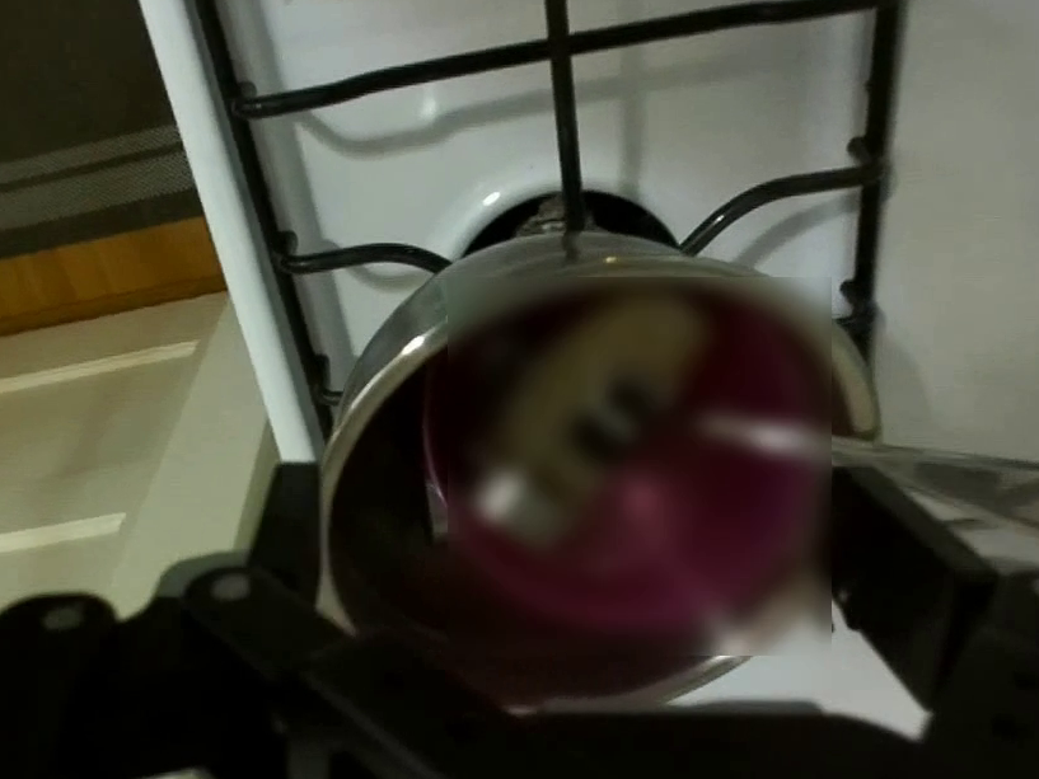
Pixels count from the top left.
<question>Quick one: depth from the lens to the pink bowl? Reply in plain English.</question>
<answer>It's about 311 mm away.</answer>
